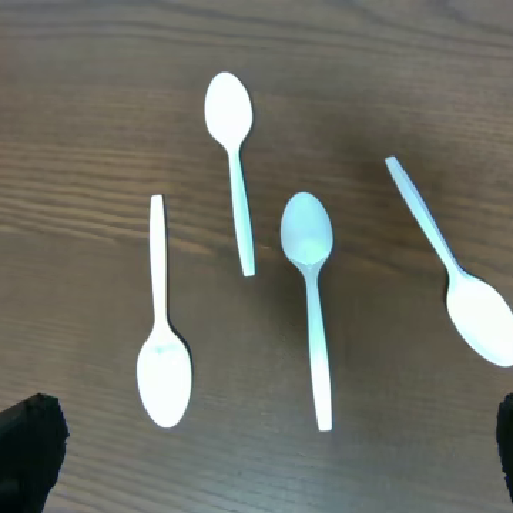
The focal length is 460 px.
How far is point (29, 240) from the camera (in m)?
0.361
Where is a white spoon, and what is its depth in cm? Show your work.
Pixel: (163, 364)
Opposite edges: (164, 211), (164, 426)
Apparent size = 426 - 211 = 215 px
Real size ≈ 15.6 cm
Distance from the camera = focal length × real size / apparent size = 460 × 15.6 / 215 = 33.4 cm
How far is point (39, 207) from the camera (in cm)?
37.0
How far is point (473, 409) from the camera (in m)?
0.291
